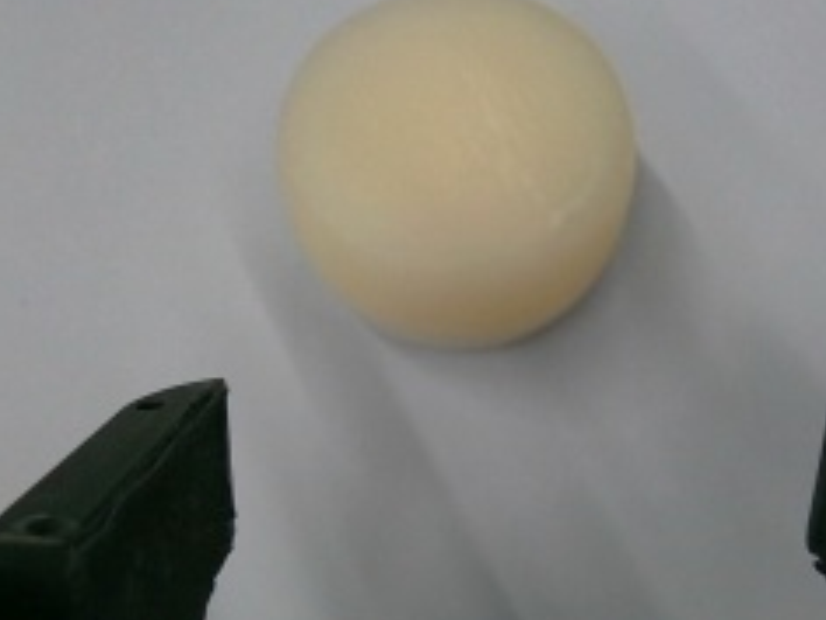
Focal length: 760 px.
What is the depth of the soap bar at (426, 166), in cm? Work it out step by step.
Physical size: about 6.2 cm
Edge pixels: (278, 166), (635, 166)
Apparent size = 635 - 278 = 357 px
Depth = focal length * physical size / apparent size = 760 * 6.2 / 357 = 13.2 cm
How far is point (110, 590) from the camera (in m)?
0.065
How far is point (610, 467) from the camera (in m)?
0.150
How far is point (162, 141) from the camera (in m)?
0.175
